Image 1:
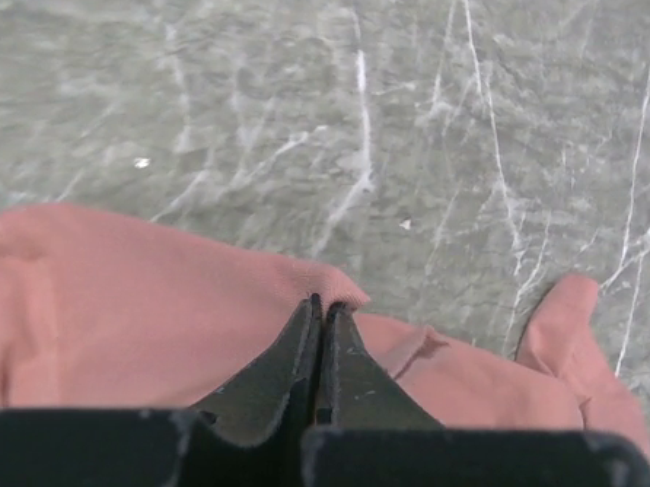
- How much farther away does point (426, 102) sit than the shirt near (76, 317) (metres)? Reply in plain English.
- 0.112m.
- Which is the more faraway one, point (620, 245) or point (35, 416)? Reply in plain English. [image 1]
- Probably point (620, 245).
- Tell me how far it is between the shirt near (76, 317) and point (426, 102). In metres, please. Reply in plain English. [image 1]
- About 0.275m.
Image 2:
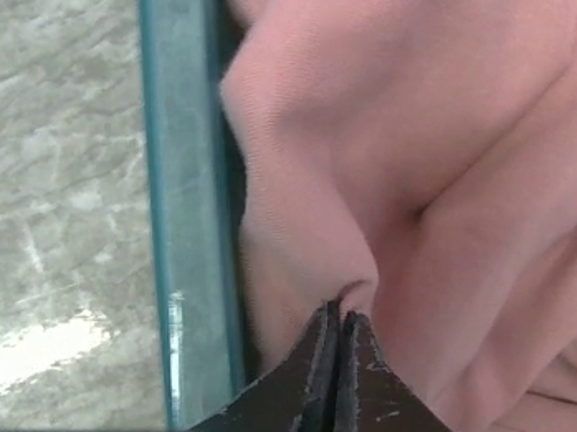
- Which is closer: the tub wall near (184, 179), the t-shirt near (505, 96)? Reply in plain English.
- Going with the t-shirt.
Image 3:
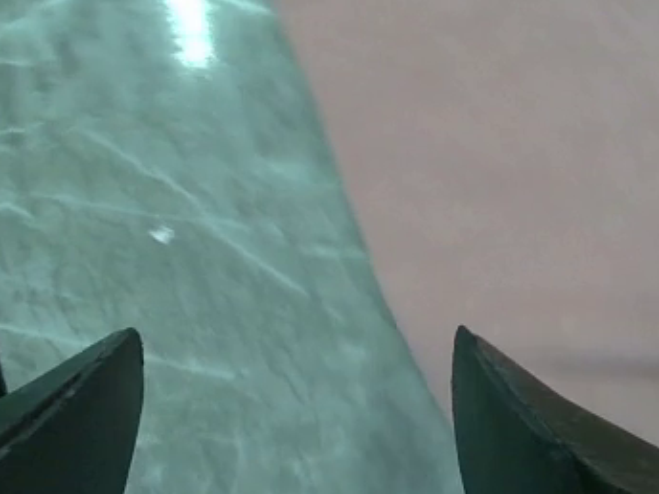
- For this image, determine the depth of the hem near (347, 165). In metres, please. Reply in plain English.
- About 0.252m from the camera.
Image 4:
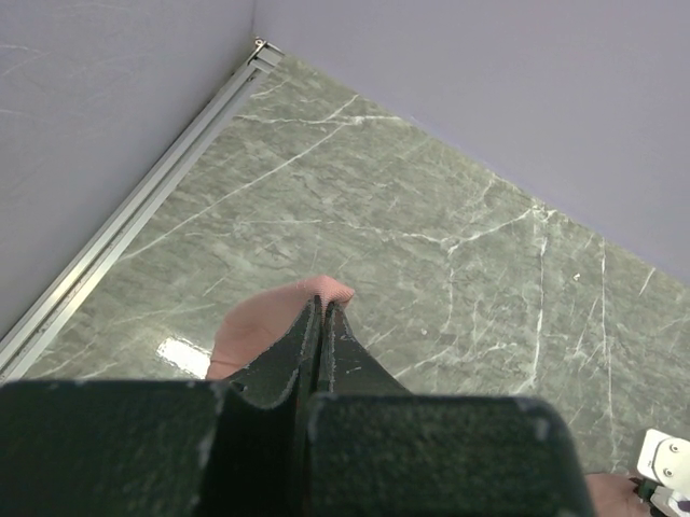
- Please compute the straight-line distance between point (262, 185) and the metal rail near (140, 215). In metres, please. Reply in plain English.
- Roughly 0.137m in a straight line.
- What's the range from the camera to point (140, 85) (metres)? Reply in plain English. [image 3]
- Around 0.258m.
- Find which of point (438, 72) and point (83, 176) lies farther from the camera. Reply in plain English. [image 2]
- Point (83, 176) is the more distant one.
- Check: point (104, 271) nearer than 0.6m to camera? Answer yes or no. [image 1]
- Yes
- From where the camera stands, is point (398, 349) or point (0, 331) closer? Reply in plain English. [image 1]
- Point (0, 331), I think.
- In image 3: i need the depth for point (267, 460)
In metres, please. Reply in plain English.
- Around 0.270m.
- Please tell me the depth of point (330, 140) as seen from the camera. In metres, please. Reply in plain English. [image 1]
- The depth is 0.389m.
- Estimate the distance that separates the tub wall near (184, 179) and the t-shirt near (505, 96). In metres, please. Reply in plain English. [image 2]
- About 0.099m, straight-line.
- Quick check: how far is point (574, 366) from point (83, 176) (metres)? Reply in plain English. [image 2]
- Straight line: 0.171m.
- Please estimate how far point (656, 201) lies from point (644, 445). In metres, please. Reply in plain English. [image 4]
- 0.344m
